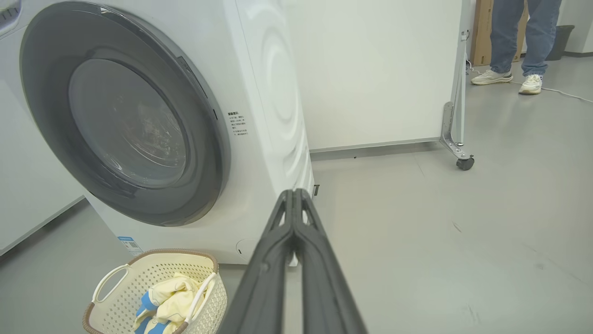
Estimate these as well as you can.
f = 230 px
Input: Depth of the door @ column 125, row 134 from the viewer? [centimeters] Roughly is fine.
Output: 59
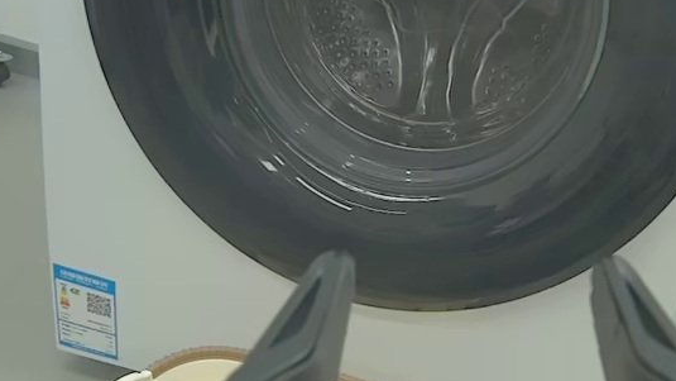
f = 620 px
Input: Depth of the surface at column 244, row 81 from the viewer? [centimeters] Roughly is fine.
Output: 56
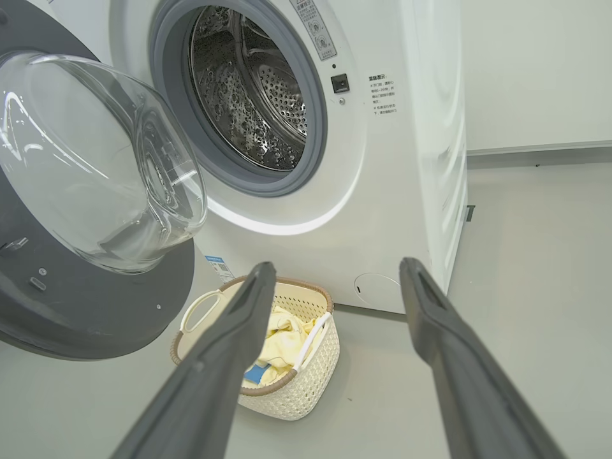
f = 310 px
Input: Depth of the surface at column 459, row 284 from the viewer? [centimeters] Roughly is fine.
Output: 70
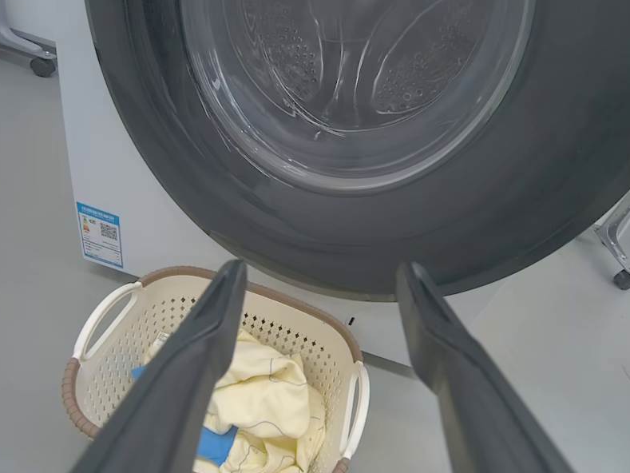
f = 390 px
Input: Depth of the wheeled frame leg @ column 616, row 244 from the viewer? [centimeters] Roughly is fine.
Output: 116
